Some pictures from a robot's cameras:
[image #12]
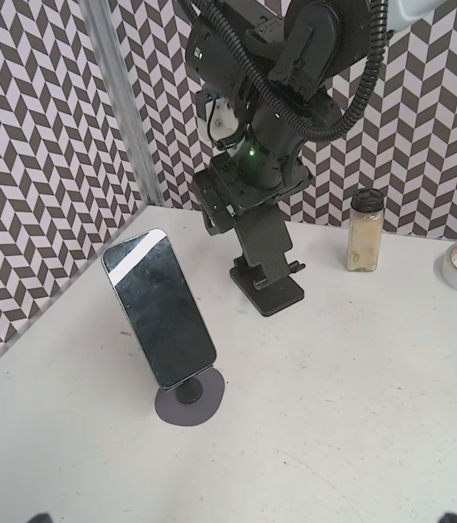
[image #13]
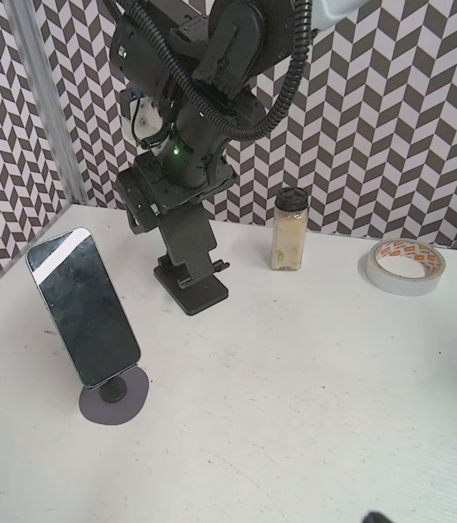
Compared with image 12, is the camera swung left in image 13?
no
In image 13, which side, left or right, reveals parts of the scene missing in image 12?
right
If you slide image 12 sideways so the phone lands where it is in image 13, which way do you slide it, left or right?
left
